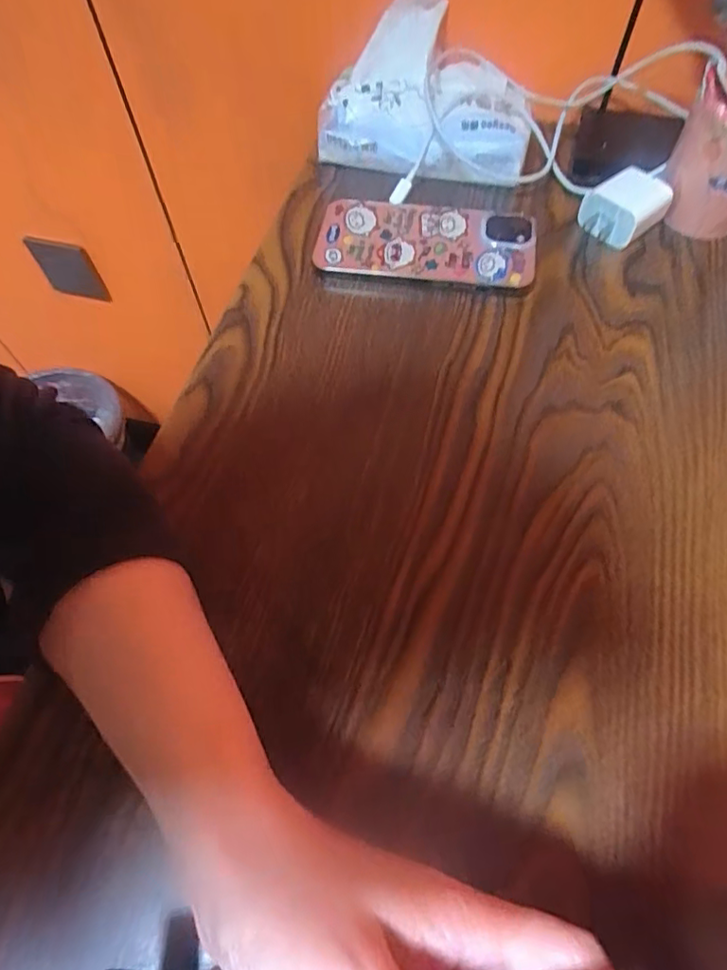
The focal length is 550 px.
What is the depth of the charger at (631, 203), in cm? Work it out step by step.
Edge pixels: (588, 234), (661, 178)
Real size across the view: about 6.2 cm
Size in the image = sqrt((661 - 588)^2 + (234 - 178)^2) = 92 px
Depth = focal length * real size / size in the image = 550 * 6.2 / 92 = 37.1 cm
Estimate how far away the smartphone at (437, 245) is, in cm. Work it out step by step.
Edge pixels: (317, 235), (536, 254)
Real size across the view: about 14.8 cm
Size in the image = sqrt((536 - 317)^2 + (254 - 235)^2) = 220 px
Depth = focal length * real size / size in the image = 550 * 14.8 / 220 = 37.0 cm
